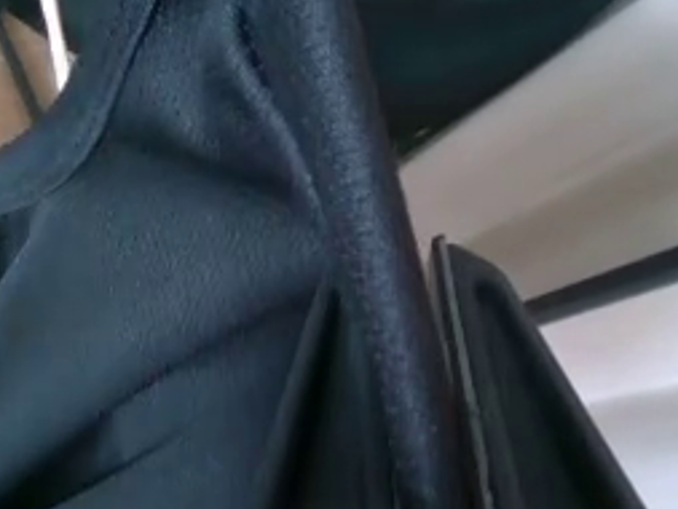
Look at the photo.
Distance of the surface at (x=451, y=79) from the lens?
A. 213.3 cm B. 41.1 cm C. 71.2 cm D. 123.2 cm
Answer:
C
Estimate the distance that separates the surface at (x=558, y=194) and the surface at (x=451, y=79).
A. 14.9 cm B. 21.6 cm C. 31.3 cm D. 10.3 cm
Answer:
A
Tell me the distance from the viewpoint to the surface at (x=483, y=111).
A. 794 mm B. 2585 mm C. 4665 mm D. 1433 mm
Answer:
A
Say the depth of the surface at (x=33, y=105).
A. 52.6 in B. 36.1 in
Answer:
A
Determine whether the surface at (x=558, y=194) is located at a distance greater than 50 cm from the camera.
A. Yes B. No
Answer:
A
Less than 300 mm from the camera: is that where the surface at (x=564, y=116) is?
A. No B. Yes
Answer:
A
